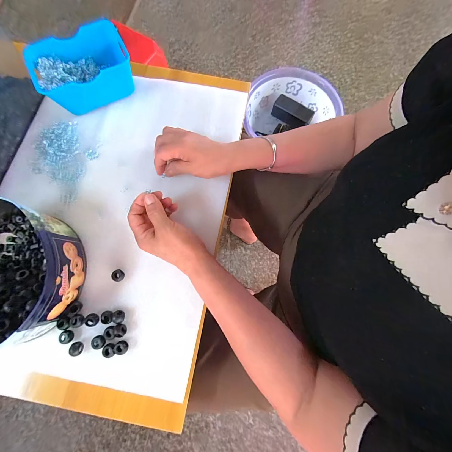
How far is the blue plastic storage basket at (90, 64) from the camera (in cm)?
37.1
